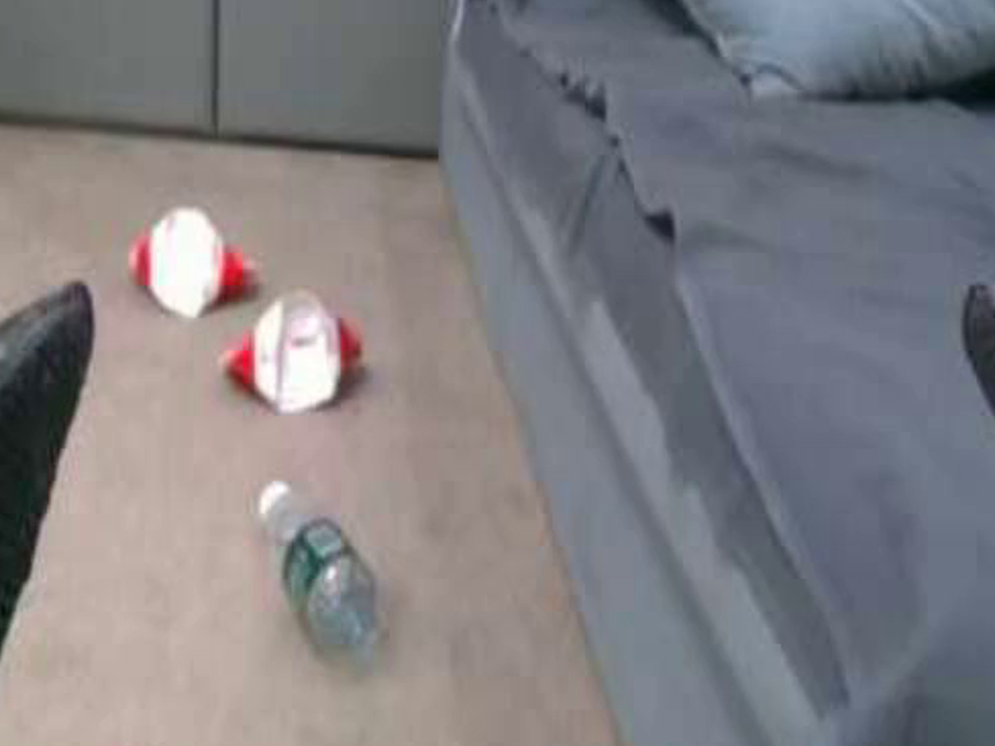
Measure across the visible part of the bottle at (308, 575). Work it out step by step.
True size ≈ 5.7 cm
Opposite edges: (283, 590), (353, 551)
Apparent size = √((353 − 283)² + (590 − 551)²) = 80 px
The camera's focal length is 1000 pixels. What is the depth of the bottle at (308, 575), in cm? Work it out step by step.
Distance = focal length × true size / apparent size = 1000 × 5.7 / 80 = 71.2 cm
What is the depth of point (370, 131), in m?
1.760
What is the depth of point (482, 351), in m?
1.193
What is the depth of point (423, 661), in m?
0.764
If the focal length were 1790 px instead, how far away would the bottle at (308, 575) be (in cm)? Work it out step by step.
Distance = focal length × true size / apparent size = 1790 × 5.7 / 80 = 127.5 cm
